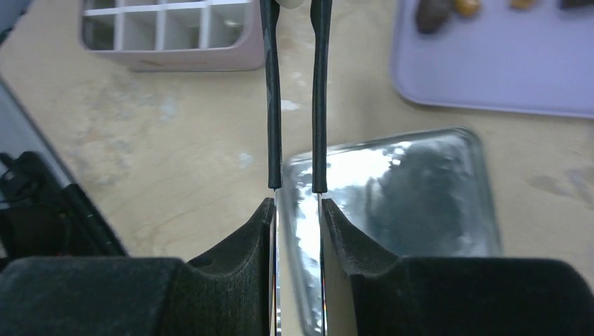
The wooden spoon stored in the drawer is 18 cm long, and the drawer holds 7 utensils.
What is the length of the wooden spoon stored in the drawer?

18 cm

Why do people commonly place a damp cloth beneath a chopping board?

A damp cloth helps to keep the chopping board from slipping during use.

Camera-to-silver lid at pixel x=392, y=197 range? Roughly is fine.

28cm

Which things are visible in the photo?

The photo shows a dark two-fingered gripper, a silver tray, a pale purple tray with small dark and brownish items, a pale divided container and a black object at the left.

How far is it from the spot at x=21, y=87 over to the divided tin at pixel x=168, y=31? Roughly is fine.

25cm

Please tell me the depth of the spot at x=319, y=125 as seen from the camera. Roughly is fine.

13cm

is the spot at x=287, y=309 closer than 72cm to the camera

Yes

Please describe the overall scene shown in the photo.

A dark gripper with two slender fingers is positioned above a light, tan-toned surface. Beneath and around it are a shiny silver tray, a pale purple tray holding a few small dark and brownish items, and a pale pinkish container with compartments. A black object is partly visible at the left edge.

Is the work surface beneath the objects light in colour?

Yes, the work surface is light in colour.

